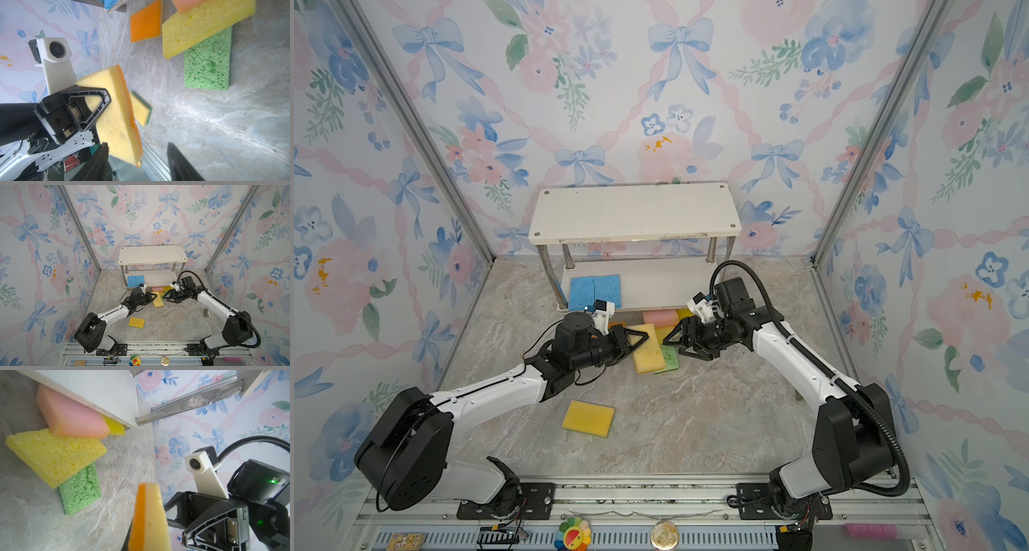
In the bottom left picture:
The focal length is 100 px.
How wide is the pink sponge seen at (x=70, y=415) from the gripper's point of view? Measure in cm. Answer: 6.6 centimeters
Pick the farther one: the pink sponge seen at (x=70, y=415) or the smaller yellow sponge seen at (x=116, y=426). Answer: the smaller yellow sponge
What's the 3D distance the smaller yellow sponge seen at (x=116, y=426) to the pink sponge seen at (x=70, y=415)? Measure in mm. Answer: 153 millimeters
